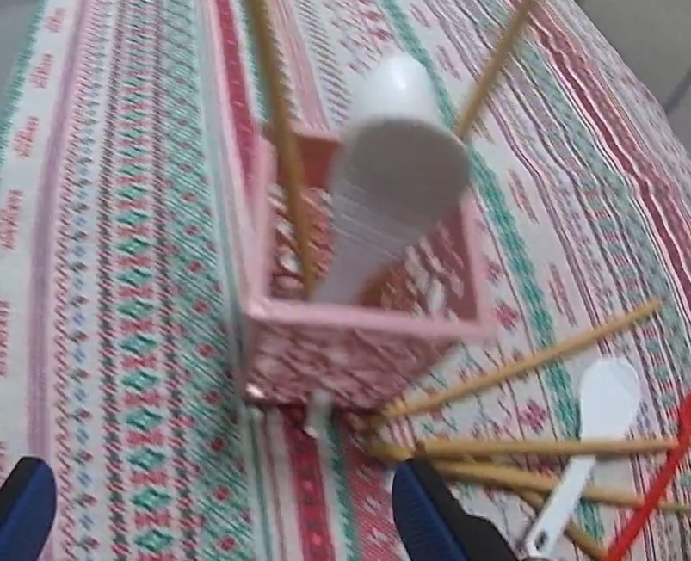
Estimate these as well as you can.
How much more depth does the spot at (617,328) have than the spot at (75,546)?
~5.1 inches.
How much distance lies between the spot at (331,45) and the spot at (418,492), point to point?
~14.9 inches.
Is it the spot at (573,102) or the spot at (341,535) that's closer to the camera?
The spot at (341,535).
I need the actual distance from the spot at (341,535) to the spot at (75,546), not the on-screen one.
~4.4 inches.
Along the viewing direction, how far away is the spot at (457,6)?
~19.2 inches.
